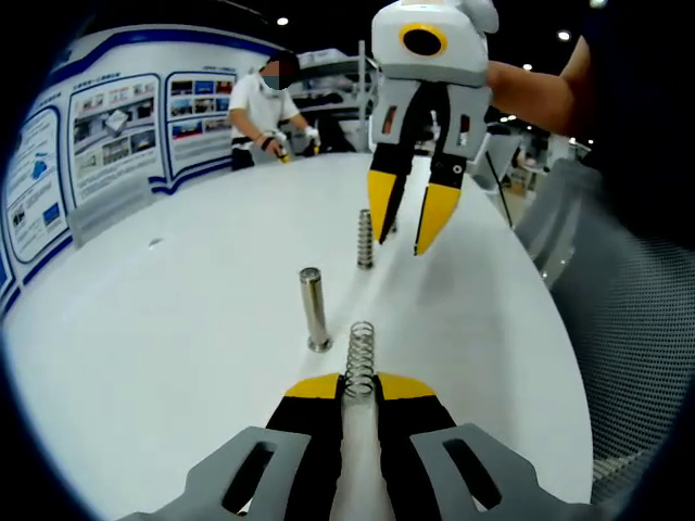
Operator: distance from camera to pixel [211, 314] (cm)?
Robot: 16.9 cm.
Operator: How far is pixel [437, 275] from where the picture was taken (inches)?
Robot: 8.6 in.
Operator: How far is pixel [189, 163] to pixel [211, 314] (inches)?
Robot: 90.8 in.
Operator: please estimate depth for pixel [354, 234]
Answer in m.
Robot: 0.296 m.
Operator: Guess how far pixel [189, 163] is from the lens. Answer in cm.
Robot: 163.1 cm.
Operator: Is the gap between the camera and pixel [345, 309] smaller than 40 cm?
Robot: Yes.
